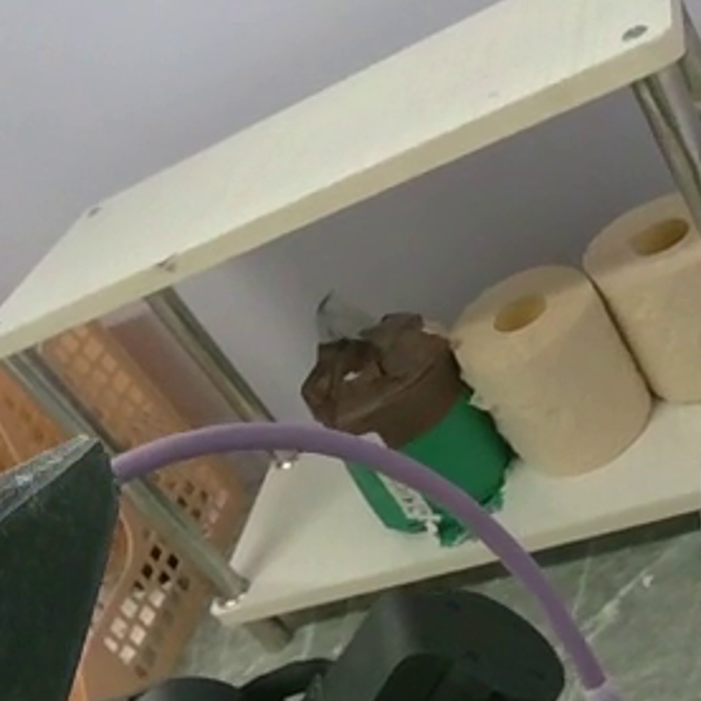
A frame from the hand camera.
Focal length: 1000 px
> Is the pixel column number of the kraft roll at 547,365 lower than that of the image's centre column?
No
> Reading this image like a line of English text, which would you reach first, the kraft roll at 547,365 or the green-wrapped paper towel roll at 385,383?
The green-wrapped paper towel roll
